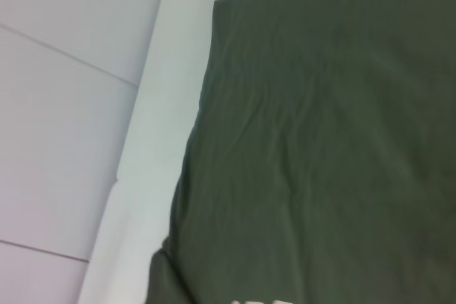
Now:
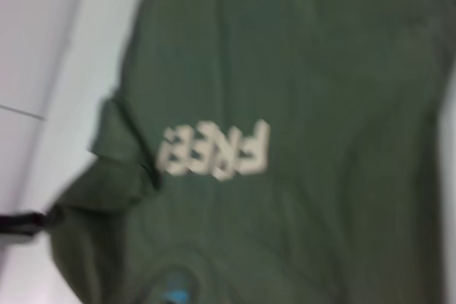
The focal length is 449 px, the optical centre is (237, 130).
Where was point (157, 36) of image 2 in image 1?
[215, 184]
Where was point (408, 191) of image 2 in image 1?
out of view
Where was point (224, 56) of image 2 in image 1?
[301, 219]
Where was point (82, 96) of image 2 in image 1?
[130, 243]
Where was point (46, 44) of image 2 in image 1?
[94, 182]
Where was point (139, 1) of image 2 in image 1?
[193, 143]
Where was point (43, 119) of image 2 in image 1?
[86, 262]
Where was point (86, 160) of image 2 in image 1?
out of view
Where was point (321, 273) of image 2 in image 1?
out of view
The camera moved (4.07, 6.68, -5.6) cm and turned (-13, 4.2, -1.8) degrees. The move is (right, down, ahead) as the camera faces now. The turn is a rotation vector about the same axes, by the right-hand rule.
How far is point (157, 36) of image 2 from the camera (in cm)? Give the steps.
In image 1: (215, 184)
Lens distortion: small
Without the rotation = (215, 184) rotated by (13, -4.2, 1.8) degrees = (182, 80)
Disparity in y = 80 - 36 = 44 px
Pixels from centre = 80 - 130 = -50 px
Depth = (focal length * move down - pixels from centre * move ahead) / disparity = (449 * 6.68 - (-50) * (-5.6)) / 44 = (2999.32 - 280) / 44 = 2719.32 / 44 = 61.8 cm
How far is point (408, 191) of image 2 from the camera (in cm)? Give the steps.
In image 1: out of view, so can't triangulate
Depth ~ 28.7 cm
